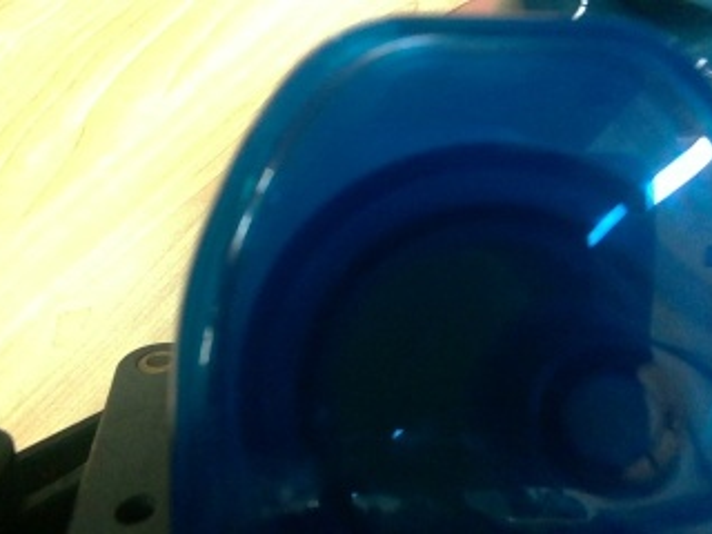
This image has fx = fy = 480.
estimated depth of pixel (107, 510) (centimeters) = 4.8
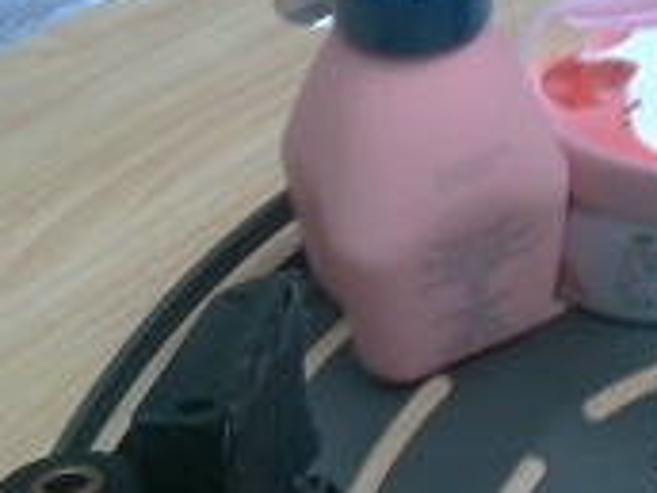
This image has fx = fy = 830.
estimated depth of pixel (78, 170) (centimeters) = 35.7
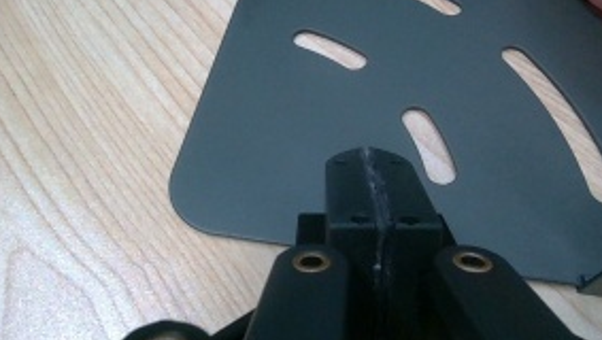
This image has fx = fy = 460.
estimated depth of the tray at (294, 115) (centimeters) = 13.2
